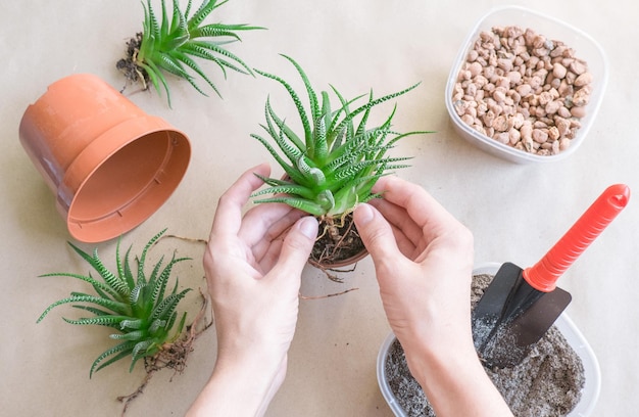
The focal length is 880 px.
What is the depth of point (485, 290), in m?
0.758
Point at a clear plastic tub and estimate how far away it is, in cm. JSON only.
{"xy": [549, 33], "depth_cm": 86.4}
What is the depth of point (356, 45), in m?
0.866
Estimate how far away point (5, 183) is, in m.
0.818
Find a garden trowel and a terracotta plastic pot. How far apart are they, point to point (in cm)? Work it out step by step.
Garden trowel: at (535, 288), depth ≈ 71.9 cm
Terracotta plastic pot: at (101, 155), depth ≈ 71.6 cm
Difference in the image plane ≈ 36.9 cm
Depth difference = 71.9 - 71.6 = 0.3 cm
Straight-line distance = √(difference in the image plane² + depth difference²) = √(36.9² + 0.3²) = 36.9 cm
